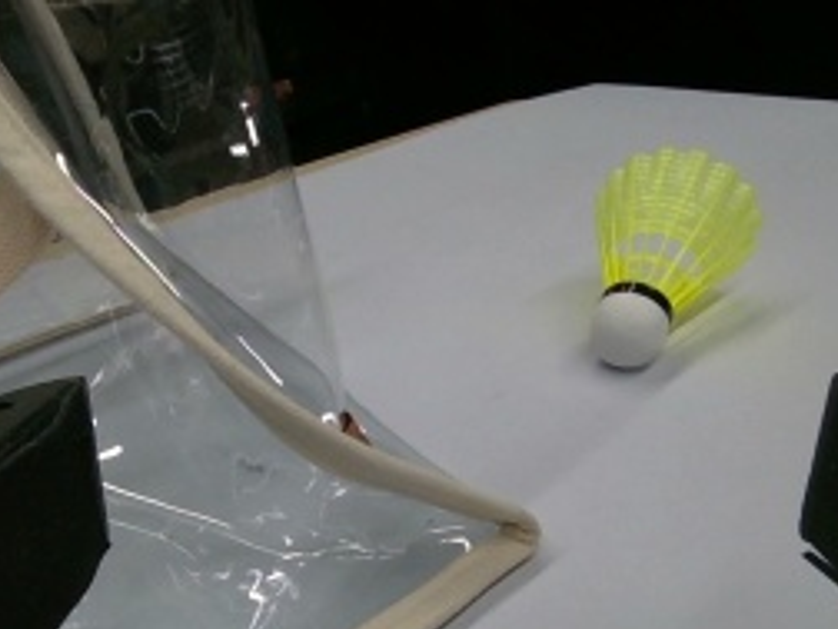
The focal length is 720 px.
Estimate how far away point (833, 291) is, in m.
0.294
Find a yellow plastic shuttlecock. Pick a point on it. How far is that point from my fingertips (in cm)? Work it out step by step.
Where the fingertips would meet: at (468, 441), depth ≈ 11.2 cm
Yellow plastic shuttlecock: at (680, 208), depth ≈ 26.5 cm
Ahead = object depth - fingertip depth = 26.5 - 11.2 = 15.3 cm
Right of the fingertips ≈ 9.3 cm
Down from the fingertips ≈ -7.7 cm
Straight-line distance = √(ahead² + right² + down²) = √(15.3² + 9.3² + (-7.7)²) = 19.5 cm
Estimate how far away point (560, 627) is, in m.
0.165
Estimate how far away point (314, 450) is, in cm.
15.8
